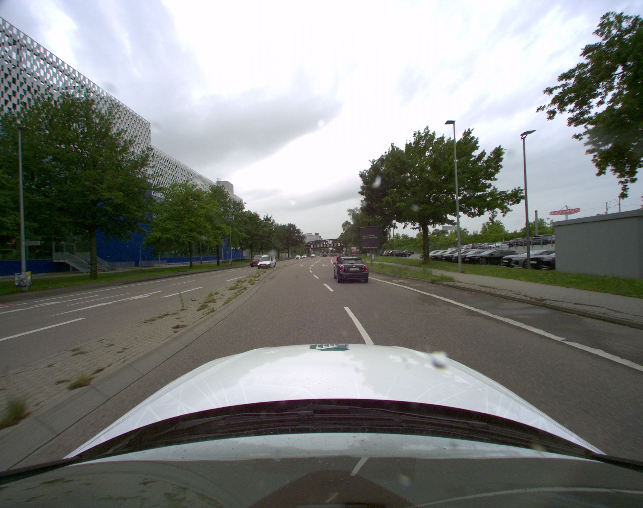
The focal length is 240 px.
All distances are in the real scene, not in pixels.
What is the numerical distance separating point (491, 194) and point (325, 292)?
19626 millimetres

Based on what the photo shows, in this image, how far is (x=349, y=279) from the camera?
40.9ft

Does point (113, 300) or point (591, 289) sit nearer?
point (591, 289)

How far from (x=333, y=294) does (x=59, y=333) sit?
7.39 m

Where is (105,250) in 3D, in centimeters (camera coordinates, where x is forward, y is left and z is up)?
(3900, 3576, 40)

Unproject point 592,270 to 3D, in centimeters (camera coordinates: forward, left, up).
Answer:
(1127, -1246, -84)

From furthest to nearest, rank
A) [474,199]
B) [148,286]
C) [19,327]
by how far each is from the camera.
[474,199], [148,286], [19,327]

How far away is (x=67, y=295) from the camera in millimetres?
13927

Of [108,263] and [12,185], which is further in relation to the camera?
[108,263]

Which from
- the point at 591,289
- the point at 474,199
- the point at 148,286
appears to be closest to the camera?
the point at 591,289

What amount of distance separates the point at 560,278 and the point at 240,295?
13.0 meters

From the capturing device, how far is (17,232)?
1629 cm

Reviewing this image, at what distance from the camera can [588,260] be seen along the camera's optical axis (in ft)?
37.5

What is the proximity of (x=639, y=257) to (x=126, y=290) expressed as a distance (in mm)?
24778

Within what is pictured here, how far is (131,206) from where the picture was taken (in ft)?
73.2

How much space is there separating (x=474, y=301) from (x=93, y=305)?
1380 cm

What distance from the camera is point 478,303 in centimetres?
724

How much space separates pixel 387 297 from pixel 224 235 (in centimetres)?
4065

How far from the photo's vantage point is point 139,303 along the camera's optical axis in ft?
29.7

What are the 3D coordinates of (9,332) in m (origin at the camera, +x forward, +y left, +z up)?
(5.89, 7.75, -1.93)

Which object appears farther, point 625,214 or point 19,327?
point 625,214

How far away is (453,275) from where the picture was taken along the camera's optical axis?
14797mm

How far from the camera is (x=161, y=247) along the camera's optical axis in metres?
39.9
